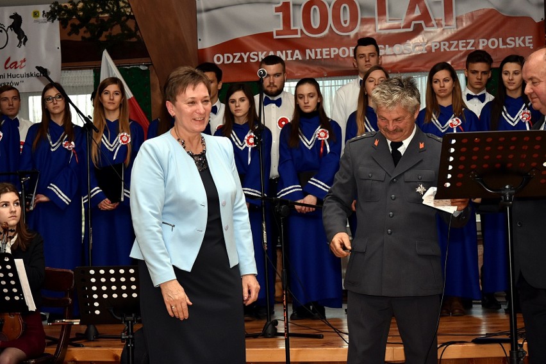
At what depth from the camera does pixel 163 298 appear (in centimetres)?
295

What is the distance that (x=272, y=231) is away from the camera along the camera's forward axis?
19.2 feet

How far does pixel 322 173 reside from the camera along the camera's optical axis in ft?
18.4

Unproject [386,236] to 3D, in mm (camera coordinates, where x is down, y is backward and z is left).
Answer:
(261, -3330, -538)

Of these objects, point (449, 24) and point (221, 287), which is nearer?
point (221, 287)

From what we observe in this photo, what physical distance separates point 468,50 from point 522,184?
442 centimetres

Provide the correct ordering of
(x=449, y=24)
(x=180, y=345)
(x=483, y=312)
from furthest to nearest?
(x=449, y=24) → (x=483, y=312) → (x=180, y=345)

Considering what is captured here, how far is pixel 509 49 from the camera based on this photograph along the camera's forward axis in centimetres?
713

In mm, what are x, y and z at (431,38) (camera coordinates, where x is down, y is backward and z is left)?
(-1478, -7219, -1637)

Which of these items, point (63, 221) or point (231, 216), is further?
point (63, 221)

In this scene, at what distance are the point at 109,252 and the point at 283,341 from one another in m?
1.92

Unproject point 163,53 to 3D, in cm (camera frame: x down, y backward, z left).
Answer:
(-122, -666, 105)

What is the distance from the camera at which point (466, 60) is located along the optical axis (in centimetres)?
649

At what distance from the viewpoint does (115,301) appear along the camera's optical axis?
155 inches

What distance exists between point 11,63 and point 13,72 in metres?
0.11

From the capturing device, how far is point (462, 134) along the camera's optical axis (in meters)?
2.87

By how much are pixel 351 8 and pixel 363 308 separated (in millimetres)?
4664

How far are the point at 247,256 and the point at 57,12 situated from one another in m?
5.69

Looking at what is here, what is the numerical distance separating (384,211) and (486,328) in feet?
6.92

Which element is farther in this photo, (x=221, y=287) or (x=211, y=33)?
(x=211, y=33)

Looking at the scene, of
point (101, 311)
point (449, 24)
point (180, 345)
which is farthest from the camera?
point (449, 24)

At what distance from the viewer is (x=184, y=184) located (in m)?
2.98

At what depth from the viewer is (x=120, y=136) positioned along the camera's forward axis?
5.80 m
